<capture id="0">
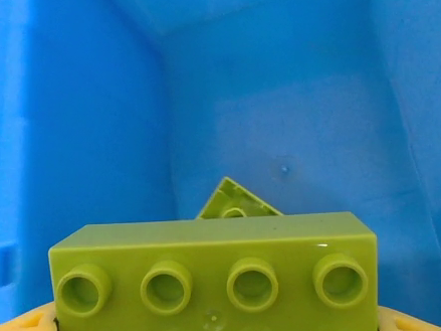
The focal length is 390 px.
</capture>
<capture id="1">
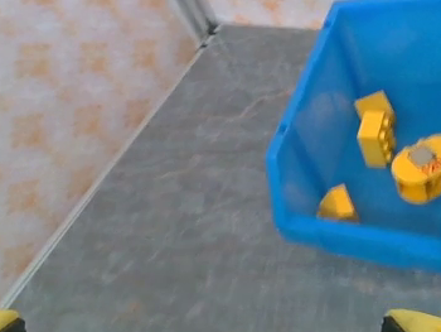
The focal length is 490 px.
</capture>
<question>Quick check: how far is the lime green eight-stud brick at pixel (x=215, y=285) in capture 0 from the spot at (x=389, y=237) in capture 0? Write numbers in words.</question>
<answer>Thirteen centimetres.</answer>
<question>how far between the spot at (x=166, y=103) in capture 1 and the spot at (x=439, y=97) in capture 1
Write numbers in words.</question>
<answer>Thirty-seven centimetres.</answer>
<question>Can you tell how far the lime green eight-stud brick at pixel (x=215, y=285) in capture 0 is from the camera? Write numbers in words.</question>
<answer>Seven centimetres.</answer>
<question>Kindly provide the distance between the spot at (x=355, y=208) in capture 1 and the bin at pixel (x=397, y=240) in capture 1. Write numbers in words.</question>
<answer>Ten centimetres.</answer>
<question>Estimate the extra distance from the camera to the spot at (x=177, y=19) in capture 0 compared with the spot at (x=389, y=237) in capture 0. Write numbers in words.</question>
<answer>Seven centimetres.</answer>
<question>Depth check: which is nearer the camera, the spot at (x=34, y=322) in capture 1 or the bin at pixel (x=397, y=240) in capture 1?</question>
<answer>The bin at pixel (x=397, y=240) in capture 1.</answer>
